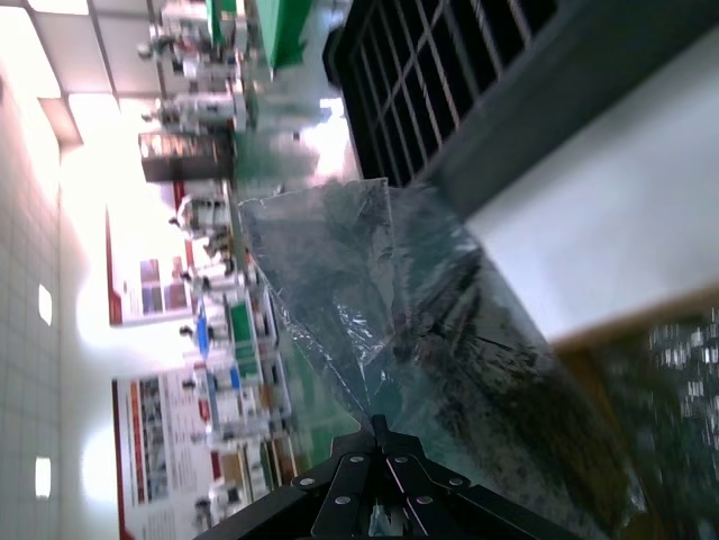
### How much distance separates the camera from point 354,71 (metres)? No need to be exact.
0.7

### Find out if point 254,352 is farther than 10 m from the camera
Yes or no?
no

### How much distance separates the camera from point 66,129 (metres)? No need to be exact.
7.1

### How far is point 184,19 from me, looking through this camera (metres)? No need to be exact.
4.6

